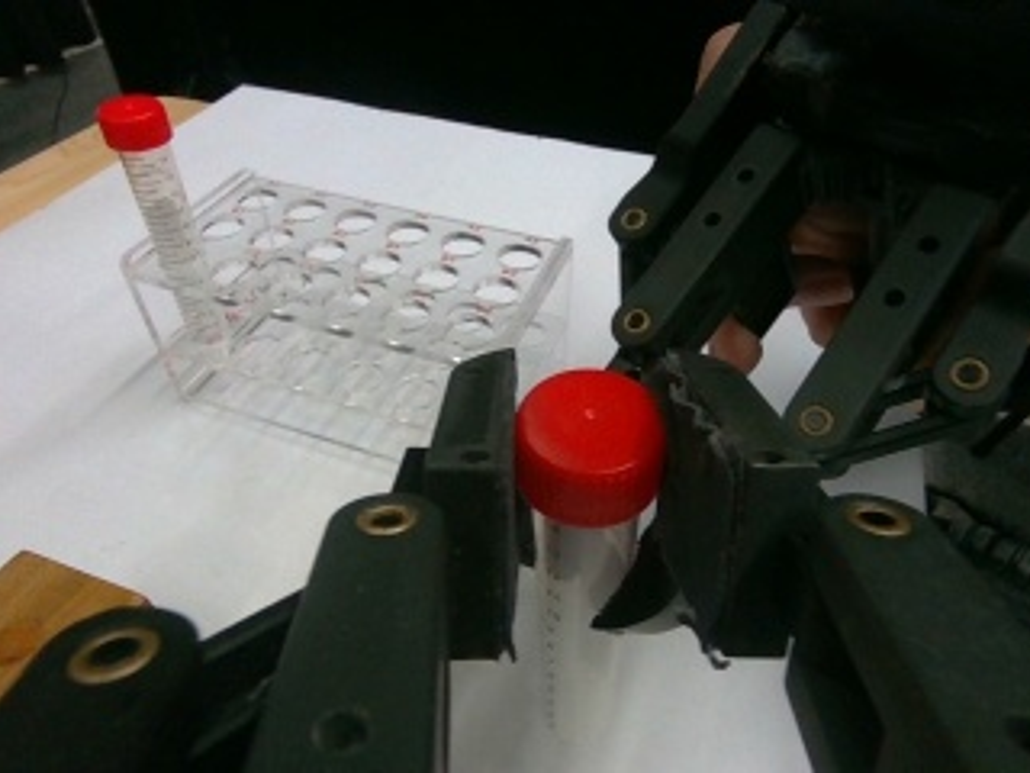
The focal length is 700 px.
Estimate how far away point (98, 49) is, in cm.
218.2
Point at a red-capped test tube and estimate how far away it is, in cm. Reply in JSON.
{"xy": [133, 120], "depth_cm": 22.4}
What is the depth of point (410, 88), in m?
1.03
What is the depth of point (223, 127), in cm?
50.0
